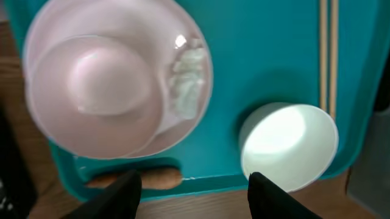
[request] How distant is the spot at pixel (300, 57) from the pink bowl near (91, 79), in cm? Tell me briefly.
[reply] ~25 centimetres
[request] Measure how far the white round bowl near (289, 146) and the spot at pixel (15, 139) are from each other. (Unit: cm) Tell me briefly.
[reply] Close to 35 centimetres.
[request] Range to the spot at pixel (300, 57), in cm? Tell me briefly.
[reply] Somewhere near 24 centimetres.
[request] When you look at this picture and think about how far things are from the camera, which would you say is nearer, the pink bowl near (91, 79) or the white round bowl near (289, 146)? Answer in a sentence.
[reply] The pink bowl is closest.
[request] Distance of the white round plate near (189, 42) from the lens, in cm? Answer in a sentence.
[reply] Its depth is about 21 centimetres.
[request] the depth at the small white wad near (185, 82), in cm? Answer in a sentence.
[reply] It's about 21 centimetres away.
[request] Give me the depth of the spot at pixel (118, 108). (Unit: cm) Tell me briefly.
[reply] Somewhere near 23 centimetres.
[request] i need the depth for the spot at pixel (353, 77)
(Unit: cm) Tell me briefly.
[reply] 26 centimetres.
